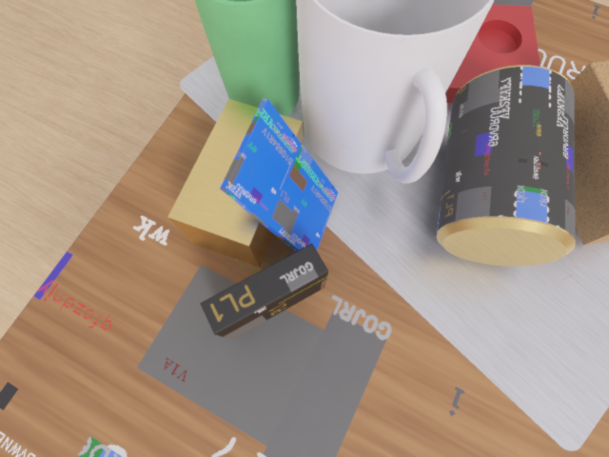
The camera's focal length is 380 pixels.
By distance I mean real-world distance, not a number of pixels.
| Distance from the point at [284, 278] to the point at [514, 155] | 14.4 cm |
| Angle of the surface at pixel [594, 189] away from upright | 0° |
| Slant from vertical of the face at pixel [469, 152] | 34° |
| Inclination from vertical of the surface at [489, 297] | 90° |
